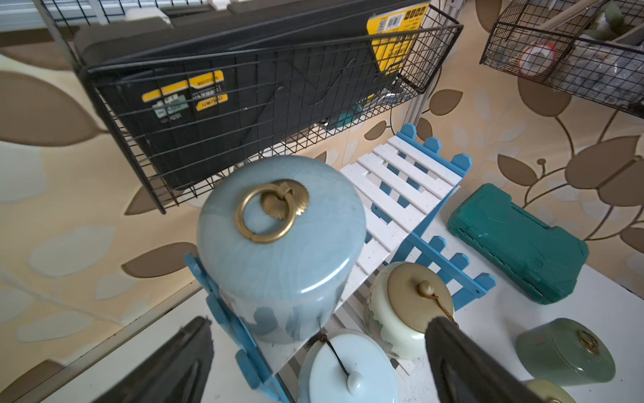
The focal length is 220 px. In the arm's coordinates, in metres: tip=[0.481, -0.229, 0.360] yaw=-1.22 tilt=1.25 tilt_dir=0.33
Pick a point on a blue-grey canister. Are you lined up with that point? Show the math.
Blue-grey canister: pixel (279, 251)
Spot straight below the gripper: (309, 393)
Gap right in the image ≈ -0.018 m
Gap up in the image ≈ 0.018 m
Image right, in the arm's axes = (cos(yaw), sin(yaw)) = (cos(-1.22), sin(-1.22)) = (0.344, -0.939)
Image up, in the arm's axes = (-sin(yaw), cos(yaw)) = (0.939, 0.344)
Move = gap right × image right + gap up × image up = -0.018 × (0.344, -0.939) + 0.018 × (0.939, 0.344) = (0.011, 0.023) m
New position = tip + move = (0.481, -0.229) + (0.011, 0.023) = (0.492, -0.206) m
Distance to move = √(0.011² + 0.023²) = 0.025 m
Lined up (within 0.02 m)? 0.025 ≥ 0.02, so no
